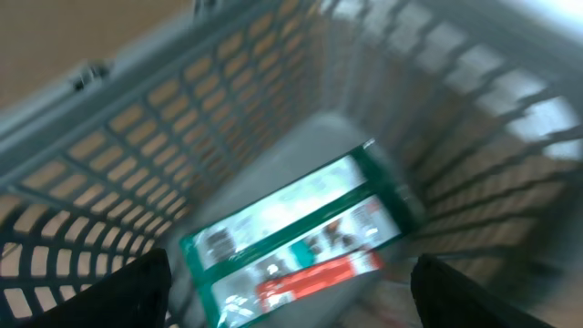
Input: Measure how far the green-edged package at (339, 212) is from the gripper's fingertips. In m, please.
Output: It's 0.320 m.
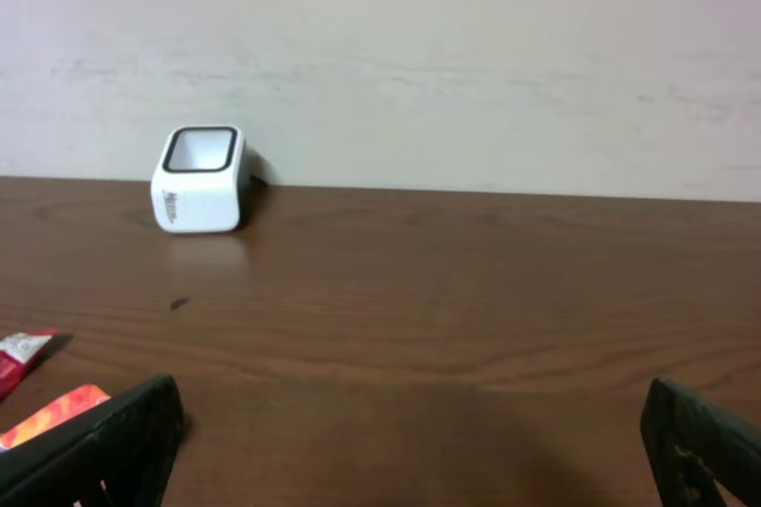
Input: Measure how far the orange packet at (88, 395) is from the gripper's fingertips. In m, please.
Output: It's 0.260 m.
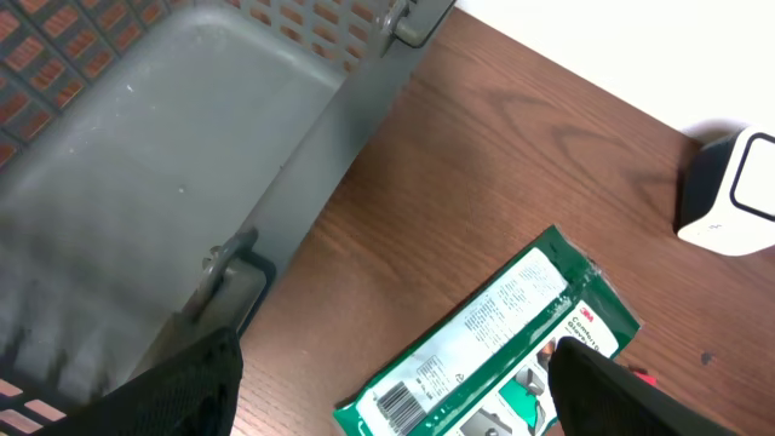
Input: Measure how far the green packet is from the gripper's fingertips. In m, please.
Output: It's 0.294 m.
